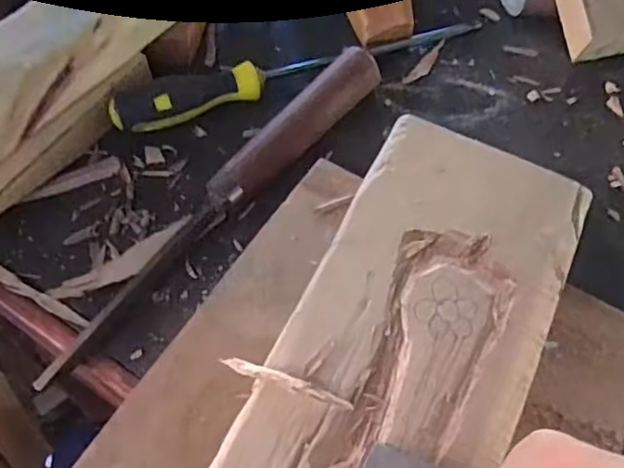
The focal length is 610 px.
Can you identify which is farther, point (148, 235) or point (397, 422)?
point (148, 235)

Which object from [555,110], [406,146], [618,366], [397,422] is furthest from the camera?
[555,110]

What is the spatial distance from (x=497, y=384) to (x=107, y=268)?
9.14 inches

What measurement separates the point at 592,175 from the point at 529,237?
0.394 ft

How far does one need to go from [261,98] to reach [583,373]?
26.9 cm

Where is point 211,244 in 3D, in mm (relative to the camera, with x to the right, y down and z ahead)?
(-63, 7, 377)

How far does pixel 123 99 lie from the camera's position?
40.5 centimetres

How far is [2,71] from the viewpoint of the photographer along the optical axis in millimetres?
347

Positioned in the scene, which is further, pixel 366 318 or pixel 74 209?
pixel 74 209

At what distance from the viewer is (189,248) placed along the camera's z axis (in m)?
0.373

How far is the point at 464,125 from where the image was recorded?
1.415ft

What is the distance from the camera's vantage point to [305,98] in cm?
39.7

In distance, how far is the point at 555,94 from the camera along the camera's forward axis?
44.8cm

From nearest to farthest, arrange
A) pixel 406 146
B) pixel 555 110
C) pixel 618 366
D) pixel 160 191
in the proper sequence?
pixel 618 366, pixel 406 146, pixel 160 191, pixel 555 110

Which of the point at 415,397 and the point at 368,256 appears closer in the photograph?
the point at 415,397

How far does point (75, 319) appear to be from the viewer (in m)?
0.351

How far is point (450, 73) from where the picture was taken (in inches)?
18.00

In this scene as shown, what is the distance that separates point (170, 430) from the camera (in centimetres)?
30.0

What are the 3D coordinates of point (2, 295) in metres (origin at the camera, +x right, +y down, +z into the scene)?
(-0.184, 0.037, 0.359)

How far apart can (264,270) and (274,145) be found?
0.293 feet

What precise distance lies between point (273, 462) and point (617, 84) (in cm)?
37.4

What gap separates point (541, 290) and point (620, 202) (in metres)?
0.133

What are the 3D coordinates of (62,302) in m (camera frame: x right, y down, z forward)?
(-0.147, 0.040, 0.356)
